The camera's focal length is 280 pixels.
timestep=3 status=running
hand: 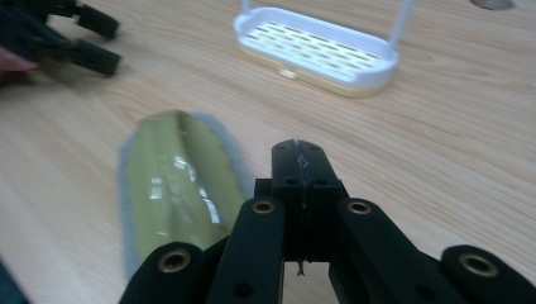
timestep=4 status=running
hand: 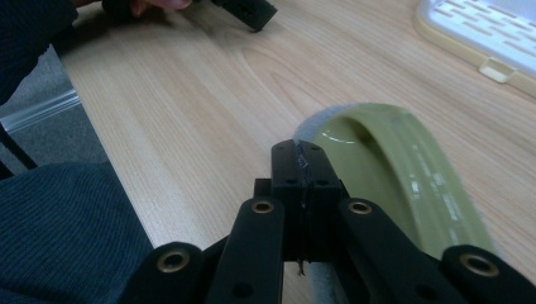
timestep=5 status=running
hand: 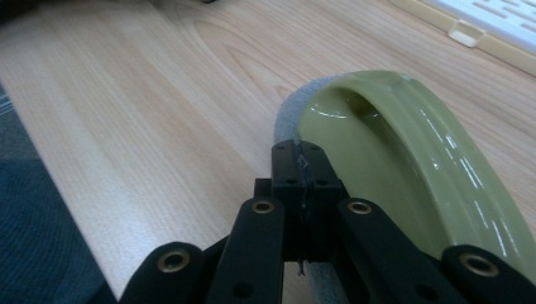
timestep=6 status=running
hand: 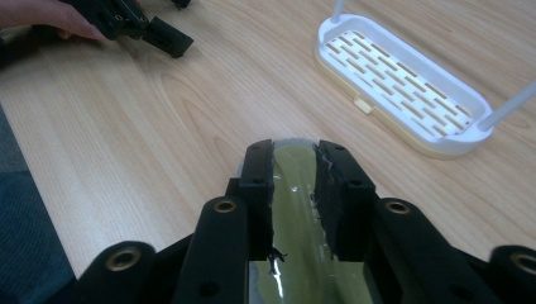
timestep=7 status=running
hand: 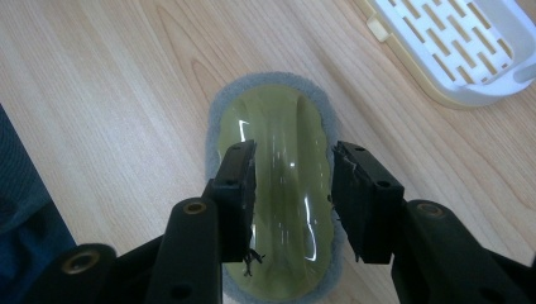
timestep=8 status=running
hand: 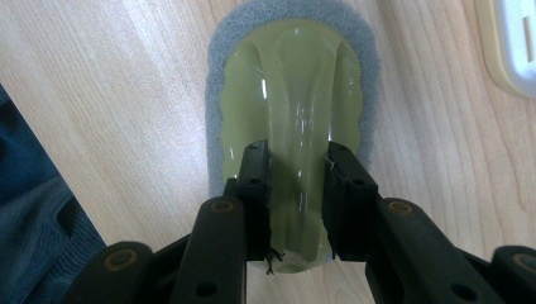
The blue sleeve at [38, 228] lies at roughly 214mm from the camera.
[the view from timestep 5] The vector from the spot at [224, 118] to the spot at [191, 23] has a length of 92mm.
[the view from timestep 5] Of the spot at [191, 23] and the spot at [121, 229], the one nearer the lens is the spot at [121, 229].
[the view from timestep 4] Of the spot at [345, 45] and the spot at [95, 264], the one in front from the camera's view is the spot at [95, 264].
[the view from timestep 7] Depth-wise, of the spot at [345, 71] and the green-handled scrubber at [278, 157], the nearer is the green-handled scrubber at [278, 157].
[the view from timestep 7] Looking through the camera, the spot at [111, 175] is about 180mm away.
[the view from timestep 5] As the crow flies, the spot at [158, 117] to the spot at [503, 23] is 221mm.
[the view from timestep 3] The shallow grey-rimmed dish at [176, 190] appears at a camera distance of 157mm.
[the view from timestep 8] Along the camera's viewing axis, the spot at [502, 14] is 133mm out.
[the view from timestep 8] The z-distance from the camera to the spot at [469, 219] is 181mm.
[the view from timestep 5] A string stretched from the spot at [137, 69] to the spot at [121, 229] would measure 105mm.
